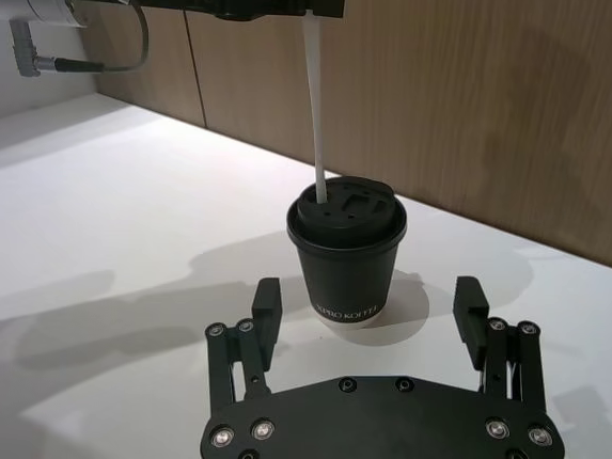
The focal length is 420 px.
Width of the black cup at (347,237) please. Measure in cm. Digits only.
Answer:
7.9
